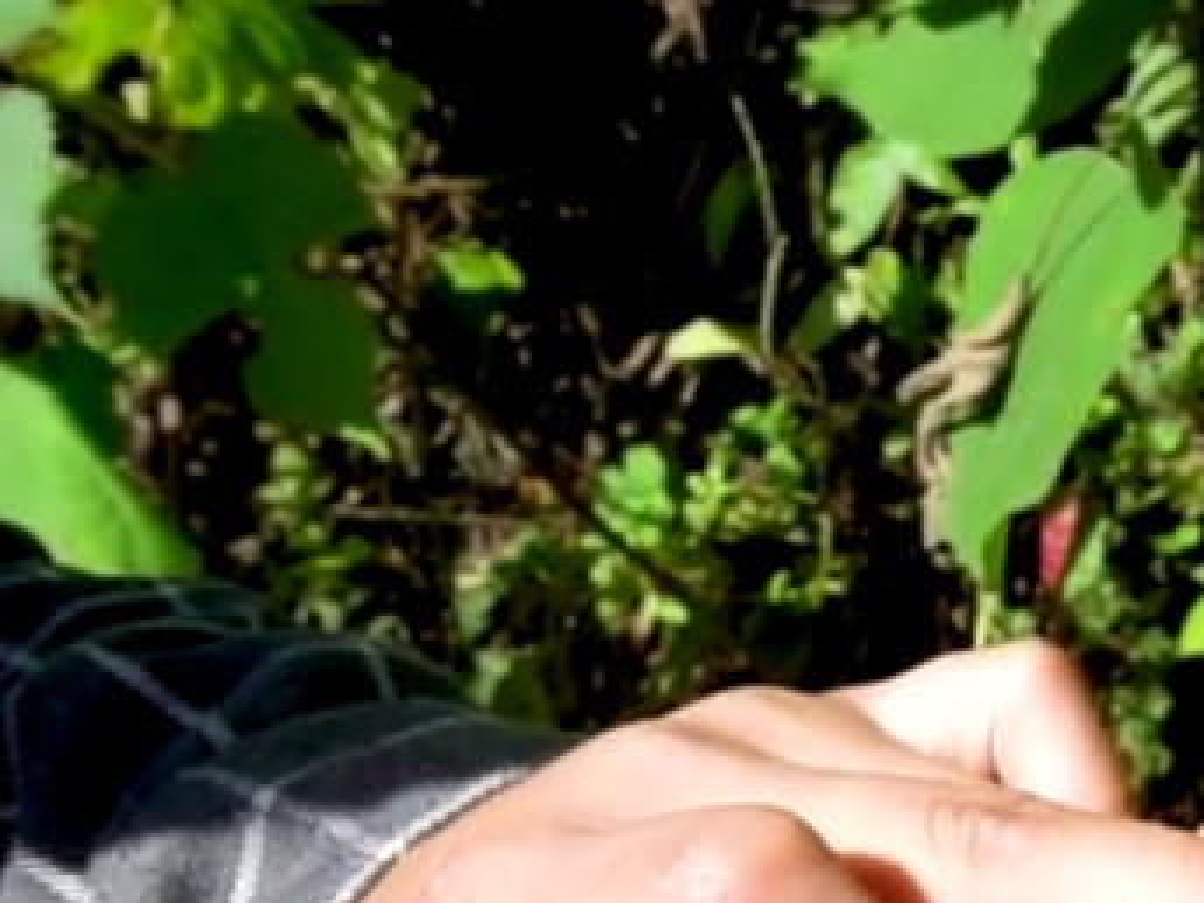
Question: What depth would a depth sensor at the camera report for the small green leaflet at [1058, 334] (cm)?
Answer: 81.8 centimetres.

Question: how long is the thing, the small green leaflet at [1058, 334]
In cm, please.
Answer: 7.7 centimetres.

